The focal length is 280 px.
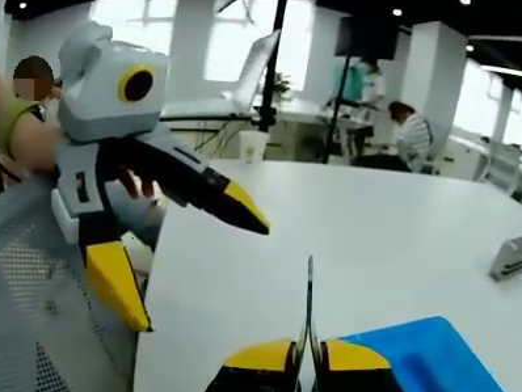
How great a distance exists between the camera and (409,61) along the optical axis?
338.5cm

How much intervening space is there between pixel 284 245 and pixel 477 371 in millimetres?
286

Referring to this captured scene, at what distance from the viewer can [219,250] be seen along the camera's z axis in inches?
13.93

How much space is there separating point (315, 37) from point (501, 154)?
10.394ft

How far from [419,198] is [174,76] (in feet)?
13.399

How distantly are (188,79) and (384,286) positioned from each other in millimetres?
4223

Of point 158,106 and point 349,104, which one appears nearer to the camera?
point 158,106

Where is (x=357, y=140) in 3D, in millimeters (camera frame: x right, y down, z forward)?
(802, -484, 2208)

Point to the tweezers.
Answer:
(311, 304)

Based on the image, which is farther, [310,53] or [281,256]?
[310,53]

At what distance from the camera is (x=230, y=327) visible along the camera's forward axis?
0.240 m

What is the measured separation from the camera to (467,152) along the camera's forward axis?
244.3 cm

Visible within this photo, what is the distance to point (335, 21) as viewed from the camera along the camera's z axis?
368.5cm

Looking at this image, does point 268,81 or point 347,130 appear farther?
point 347,130

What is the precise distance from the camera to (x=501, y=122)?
4.009m

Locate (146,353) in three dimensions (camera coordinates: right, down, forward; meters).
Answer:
(-0.105, 0.133, 0.199)

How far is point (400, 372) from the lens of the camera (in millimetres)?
187

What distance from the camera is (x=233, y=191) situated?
21.2cm
